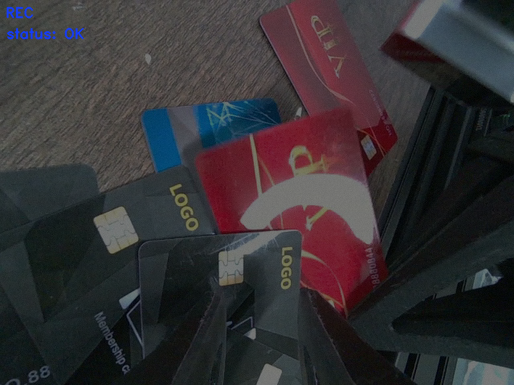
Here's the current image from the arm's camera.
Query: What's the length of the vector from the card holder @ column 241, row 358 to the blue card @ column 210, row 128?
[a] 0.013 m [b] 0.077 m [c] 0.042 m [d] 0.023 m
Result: [b] 0.077 m
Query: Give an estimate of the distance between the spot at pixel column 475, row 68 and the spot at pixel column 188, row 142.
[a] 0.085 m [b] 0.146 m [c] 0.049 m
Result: [a] 0.085 m
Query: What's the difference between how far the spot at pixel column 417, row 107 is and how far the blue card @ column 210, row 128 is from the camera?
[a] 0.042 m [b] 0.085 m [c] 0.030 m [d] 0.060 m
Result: [b] 0.085 m
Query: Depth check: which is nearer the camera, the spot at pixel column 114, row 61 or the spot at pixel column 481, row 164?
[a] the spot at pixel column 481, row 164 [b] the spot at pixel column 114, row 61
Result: [b] the spot at pixel column 114, row 61
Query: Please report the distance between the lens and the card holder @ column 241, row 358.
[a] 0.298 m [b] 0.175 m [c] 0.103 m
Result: [c] 0.103 m
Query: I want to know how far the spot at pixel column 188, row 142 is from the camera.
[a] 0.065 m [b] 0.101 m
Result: [b] 0.101 m
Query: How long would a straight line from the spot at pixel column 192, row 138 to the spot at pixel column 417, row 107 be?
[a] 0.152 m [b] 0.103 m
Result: [a] 0.152 m
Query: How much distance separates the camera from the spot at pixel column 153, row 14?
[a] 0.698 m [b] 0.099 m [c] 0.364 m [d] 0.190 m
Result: [b] 0.099 m
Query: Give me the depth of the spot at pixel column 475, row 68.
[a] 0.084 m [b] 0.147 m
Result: [a] 0.084 m
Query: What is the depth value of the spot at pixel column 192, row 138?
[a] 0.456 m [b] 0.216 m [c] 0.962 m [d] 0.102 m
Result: [d] 0.102 m
